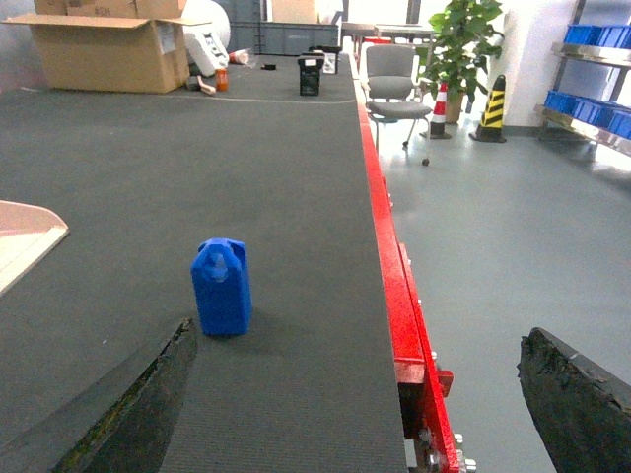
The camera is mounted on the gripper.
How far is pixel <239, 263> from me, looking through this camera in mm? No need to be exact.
approximately 364mm

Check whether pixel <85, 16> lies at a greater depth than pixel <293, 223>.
yes

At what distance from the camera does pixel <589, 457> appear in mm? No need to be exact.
approximately 77mm

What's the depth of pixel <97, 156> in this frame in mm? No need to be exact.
approximately 873mm

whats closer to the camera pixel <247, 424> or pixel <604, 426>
pixel <604, 426>

